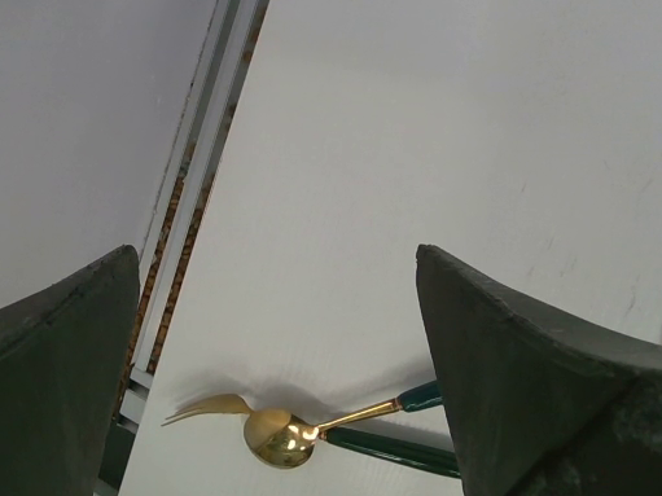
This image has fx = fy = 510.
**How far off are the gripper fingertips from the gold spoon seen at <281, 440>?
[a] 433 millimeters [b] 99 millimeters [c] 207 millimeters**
[c] 207 millimeters

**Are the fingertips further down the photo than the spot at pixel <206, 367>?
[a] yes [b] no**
[b] no

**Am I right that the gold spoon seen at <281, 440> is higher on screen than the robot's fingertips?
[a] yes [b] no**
[b] no

